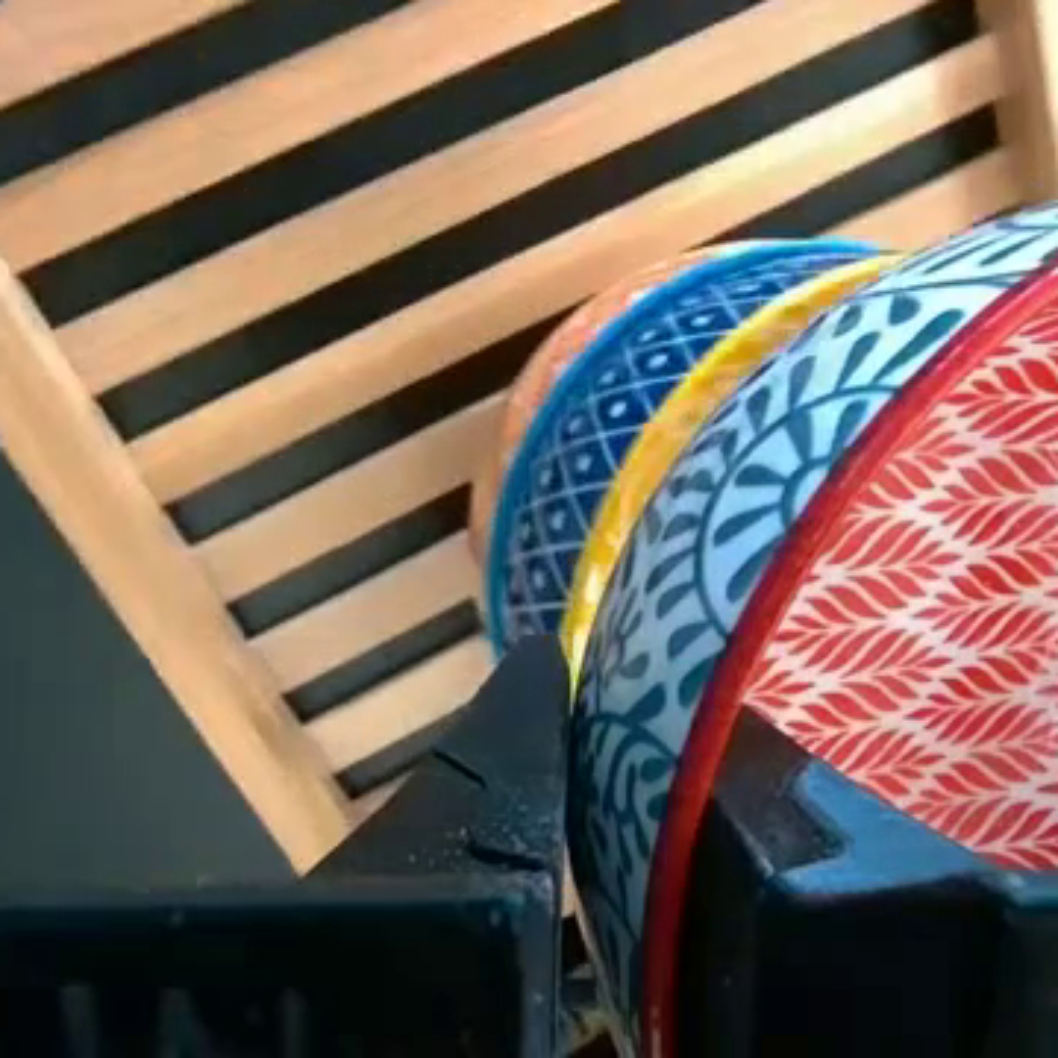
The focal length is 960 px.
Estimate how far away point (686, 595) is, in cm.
7.9
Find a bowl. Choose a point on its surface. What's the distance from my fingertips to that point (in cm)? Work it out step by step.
Where the fingertips would meet: pixel (615, 684), depth ≈ 10.9 cm
Bowl: pixel (627, 368), depth ≈ 14.9 cm
Forward = object depth − fingertip depth = 14.9 − 10.9 = 4.0 cm
Right of the fingertips ≈ 0.6 cm
Down from the fingertips ≈ -4.2 cm
Distance = √(forward² + right² + down²) = √(4.0² + 0.6² + (-4.2)²) = 5.8 cm
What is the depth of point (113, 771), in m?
0.22
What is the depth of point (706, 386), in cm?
13.3
